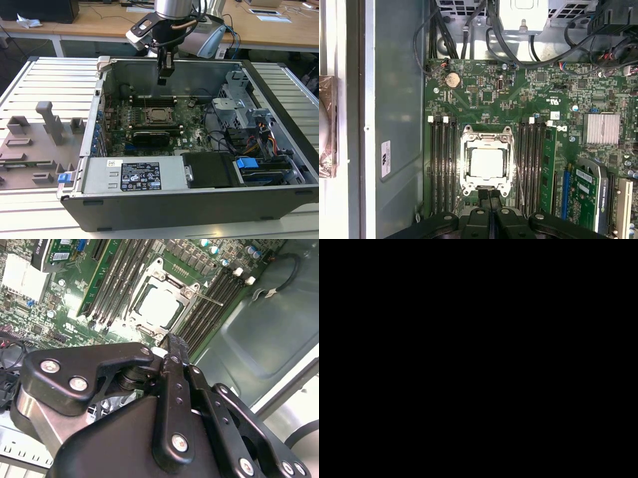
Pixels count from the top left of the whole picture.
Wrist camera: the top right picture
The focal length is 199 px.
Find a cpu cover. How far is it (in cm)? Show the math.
Position in the image: (464, 159)
Endpoints: (460, 160), (516, 162)
Size in pixels = sqrt((516 - 460)**2 + (162 - 160)**2) = 56 px
Physical size ~ 8.0 cm
Distance = focal length * physical size / size in pixels = 199 * 8.0 / 56 = 28.4 cm
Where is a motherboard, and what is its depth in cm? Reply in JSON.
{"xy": [483, 95], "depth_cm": 27.9}
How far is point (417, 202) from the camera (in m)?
0.280
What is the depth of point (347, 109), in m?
0.131
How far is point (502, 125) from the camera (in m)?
0.281
